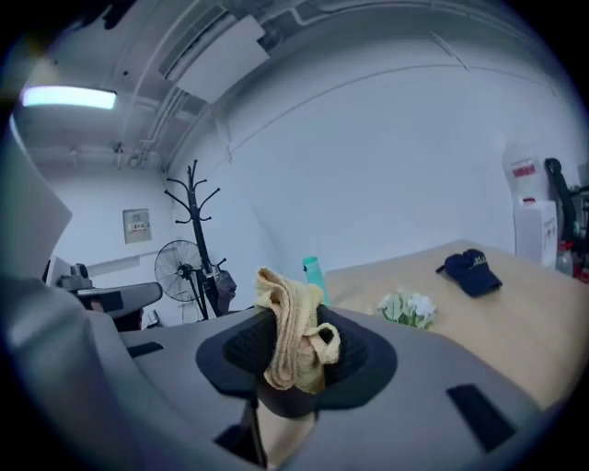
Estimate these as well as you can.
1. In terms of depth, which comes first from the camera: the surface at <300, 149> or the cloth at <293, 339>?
the cloth at <293, 339>
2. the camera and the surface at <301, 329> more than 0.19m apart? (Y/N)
N
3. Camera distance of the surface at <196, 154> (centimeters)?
about 166.6cm
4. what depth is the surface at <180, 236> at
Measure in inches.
about 81.0in
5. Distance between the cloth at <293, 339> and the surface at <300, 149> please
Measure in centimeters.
about 125.5cm
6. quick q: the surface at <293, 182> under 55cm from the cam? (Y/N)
N
